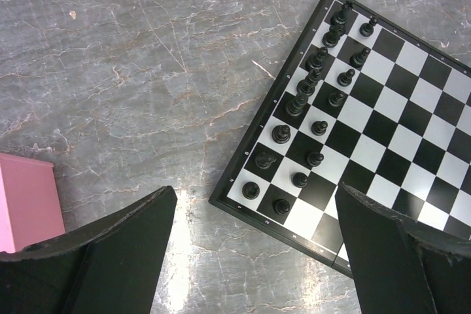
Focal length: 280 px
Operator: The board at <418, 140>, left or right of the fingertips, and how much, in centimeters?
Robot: I need to move sideways to line up with the board at <418, 140>, and the move is 18.0 cm right.
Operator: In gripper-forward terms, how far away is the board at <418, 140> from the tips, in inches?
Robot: For the fingertips to be even with the board at <418, 140>, the arm must advance 5.2 in.
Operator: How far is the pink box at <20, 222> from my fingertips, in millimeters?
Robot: Distance from the claw tips to the pink box at <20, 222> is estimated at 202 mm.
